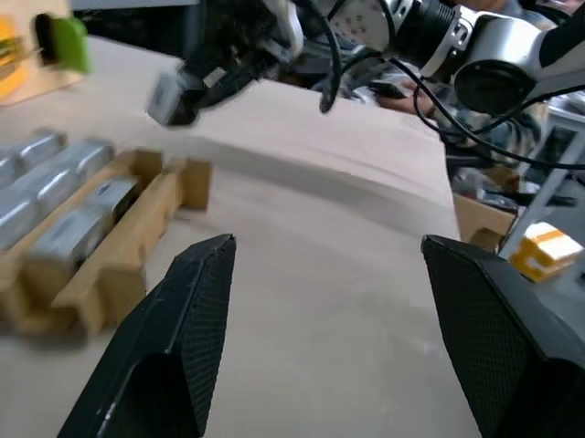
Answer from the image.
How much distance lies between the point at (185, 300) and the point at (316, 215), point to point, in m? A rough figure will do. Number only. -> 0.29
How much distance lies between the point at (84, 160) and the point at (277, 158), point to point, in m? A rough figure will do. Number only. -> 0.22
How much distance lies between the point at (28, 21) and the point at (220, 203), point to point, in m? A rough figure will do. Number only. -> 0.35
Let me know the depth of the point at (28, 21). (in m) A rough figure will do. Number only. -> 0.44
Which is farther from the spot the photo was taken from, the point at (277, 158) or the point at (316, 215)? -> point at (277, 158)
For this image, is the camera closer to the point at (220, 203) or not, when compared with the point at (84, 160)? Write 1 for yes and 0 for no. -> 0
